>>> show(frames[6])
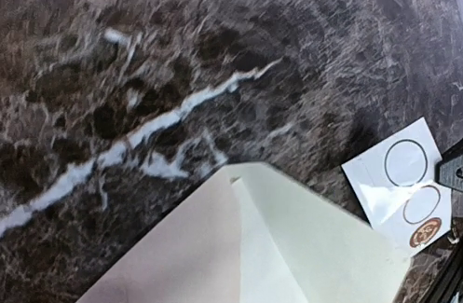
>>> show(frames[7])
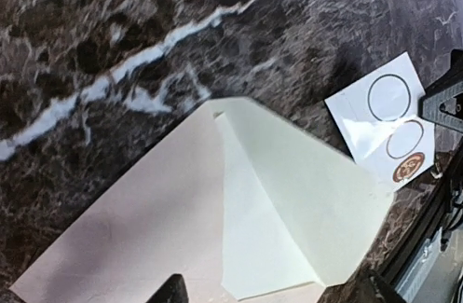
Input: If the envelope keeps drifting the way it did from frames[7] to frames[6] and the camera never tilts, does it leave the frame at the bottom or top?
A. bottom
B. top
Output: A. bottom
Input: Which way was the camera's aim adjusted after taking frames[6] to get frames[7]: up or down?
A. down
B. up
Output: A. down
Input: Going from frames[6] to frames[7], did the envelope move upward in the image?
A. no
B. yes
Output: B. yes
